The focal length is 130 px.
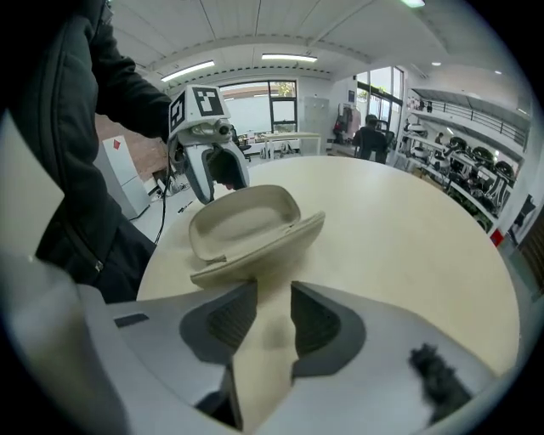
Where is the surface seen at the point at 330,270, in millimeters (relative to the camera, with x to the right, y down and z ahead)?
(72, 68, 152)

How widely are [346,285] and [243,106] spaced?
523.7 cm

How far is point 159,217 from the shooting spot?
1821mm

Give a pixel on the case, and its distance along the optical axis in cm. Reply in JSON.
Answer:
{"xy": [247, 223], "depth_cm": 19.3}

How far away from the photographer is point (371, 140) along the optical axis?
4.860 feet

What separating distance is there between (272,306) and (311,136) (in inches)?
102.08

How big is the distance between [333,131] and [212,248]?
555.6 centimetres

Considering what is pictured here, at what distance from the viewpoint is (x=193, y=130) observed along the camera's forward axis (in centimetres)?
14.8

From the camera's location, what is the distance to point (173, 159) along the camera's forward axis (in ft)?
0.540

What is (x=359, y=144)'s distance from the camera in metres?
1.714

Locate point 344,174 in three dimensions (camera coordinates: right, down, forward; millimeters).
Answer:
(252, -157, 413)

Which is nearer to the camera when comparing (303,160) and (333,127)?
(303,160)

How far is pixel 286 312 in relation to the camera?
4.63 inches

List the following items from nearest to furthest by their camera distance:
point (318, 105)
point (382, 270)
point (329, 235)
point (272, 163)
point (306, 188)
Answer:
point (382, 270) → point (329, 235) → point (306, 188) → point (272, 163) → point (318, 105)

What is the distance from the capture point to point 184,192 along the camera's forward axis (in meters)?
2.338

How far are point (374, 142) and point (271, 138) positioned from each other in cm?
166.6

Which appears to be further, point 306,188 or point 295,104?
point 295,104

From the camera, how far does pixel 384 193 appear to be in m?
0.304
